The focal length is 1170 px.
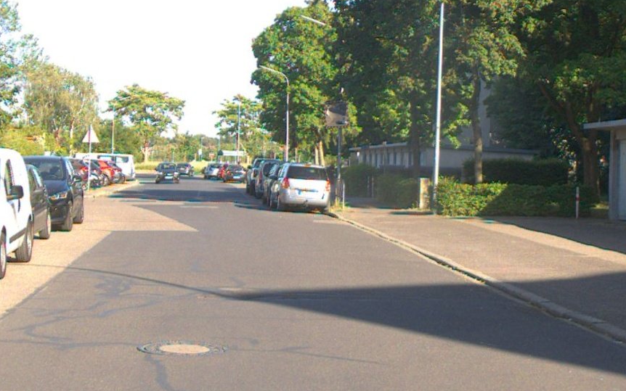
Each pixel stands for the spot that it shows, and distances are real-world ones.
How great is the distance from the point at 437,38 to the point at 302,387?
35685 millimetres

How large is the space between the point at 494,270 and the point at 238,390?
37.4 ft

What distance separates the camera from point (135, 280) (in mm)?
15565

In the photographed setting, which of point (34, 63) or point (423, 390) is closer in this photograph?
point (423, 390)

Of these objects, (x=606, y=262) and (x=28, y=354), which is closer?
(x=28, y=354)

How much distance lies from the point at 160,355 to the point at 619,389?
3.50 metres

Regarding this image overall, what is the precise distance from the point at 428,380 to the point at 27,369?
299 cm

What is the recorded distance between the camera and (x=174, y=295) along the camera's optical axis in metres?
14.0

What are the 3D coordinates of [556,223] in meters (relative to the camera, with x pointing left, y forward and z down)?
(-6.78, 33.01, 0.72)

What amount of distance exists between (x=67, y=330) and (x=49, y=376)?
240cm

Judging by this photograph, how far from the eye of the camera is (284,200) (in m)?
38.9

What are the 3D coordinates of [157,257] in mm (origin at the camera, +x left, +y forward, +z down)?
(2564, 19201, 964)

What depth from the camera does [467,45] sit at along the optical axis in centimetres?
3891

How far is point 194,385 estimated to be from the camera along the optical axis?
26.7 feet

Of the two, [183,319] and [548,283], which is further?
[548,283]

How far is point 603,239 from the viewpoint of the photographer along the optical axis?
26644 mm

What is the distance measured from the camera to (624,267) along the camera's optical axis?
19560 millimetres

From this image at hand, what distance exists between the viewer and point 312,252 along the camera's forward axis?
2152cm

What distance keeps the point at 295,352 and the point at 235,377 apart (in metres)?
1.20

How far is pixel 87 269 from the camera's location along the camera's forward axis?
1709 centimetres

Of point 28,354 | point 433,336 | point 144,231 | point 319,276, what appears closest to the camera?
point 28,354

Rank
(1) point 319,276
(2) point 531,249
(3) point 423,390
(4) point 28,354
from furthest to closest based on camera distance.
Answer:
(2) point 531,249
(1) point 319,276
(4) point 28,354
(3) point 423,390

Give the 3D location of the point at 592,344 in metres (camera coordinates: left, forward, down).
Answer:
(-2.59, 11.02, 1.32)
